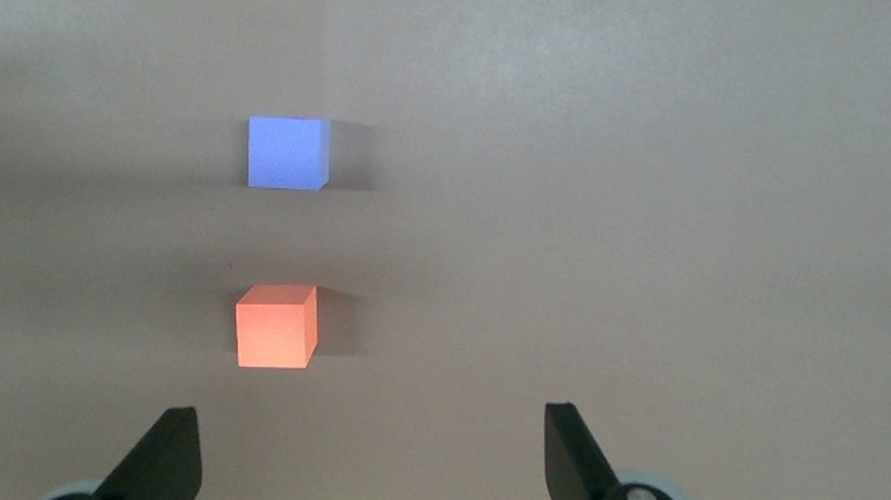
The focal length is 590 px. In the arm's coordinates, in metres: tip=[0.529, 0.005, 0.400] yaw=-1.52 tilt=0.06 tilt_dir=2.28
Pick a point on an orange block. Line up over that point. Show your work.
Orange block: at (275, 314)
Spot straight below the gripper: (415, 201)
Error right in the image ~ -0.125 m
Error up in the image ~ -0.094 m
Image right, in the arm's axes = (cos(yaw), sin(yaw)) = (cos(-1.52), sin(-1.52)) = (0.051, -0.999)
Image up, in the arm's axes = (-sin(yaw), cos(yaw)) = (0.999, 0.051)
Move = error right * image right + error up * image up = -0.125 * (0.051, -0.999) + (-0.094) * (0.999, 0.051) = (-0.100, 0.120) m
Target = tip + move = (0.529, 0.005) + (-0.100, 0.120) = (0.429, 0.125) m
Length of the move = sqrt((-0.100)**2 + 0.120**2) = 0.156 m
Lined up before the move (within 0.02 m)? 0.156 >= 0.02, so no
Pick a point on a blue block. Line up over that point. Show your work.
Blue block: at (288, 146)
Spot straight below the gripper: (415, 201)
Error right in the image ~ -0.104 m
Error up in the image ~ 0.056 m
Image right, in the arm's axes = (cos(yaw), sin(yaw)) = (cos(-1.52), sin(-1.52)) = (0.051, -0.999)
Image up, in the arm's axes = (-sin(yaw), cos(yaw)) = (0.999, 0.051)
Move = error right * image right + error up * image up = -0.104 * (0.051, -0.999) + 0.056 * (0.999, 0.051) = (0.051, 0.107) m
Target = tip + move = (0.529, 0.005) + (0.051, 0.107) = (0.580, 0.112) m
Length of the move = sqrt(0.051**2 + 0.107**2) = 0.119 m
Lined up before the move (within 0.02 m)? 0.119 >= 0.02, so no
